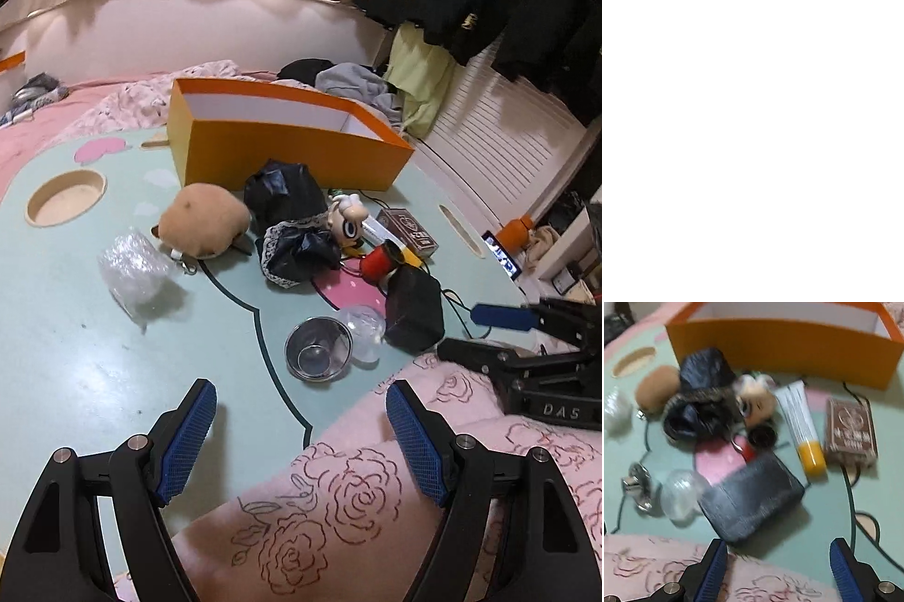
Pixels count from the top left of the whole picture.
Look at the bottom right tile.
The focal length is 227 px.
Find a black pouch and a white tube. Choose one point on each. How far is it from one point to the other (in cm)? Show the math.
Black pouch: pixel (751, 500), depth ~ 13.0 cm
White tube: pixel (802, 419), depth ~ 17.0 cm
Offset in the image plane ~ 6.9 cm
Depth offset = 17.0 - 13.0 = 4.0 cm
Total distance = sqrt(offset in the image plane**2 + depth offset**2) = sqrt(6.9**2 + 4.0**2) = 8.0 cm
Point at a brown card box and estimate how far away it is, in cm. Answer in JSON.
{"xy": [850, 430], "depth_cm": 16.1}
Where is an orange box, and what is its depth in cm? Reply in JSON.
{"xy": [785, 342], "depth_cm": 18.0}
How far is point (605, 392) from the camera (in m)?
0.218
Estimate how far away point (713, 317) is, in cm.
25.4
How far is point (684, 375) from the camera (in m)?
0.154
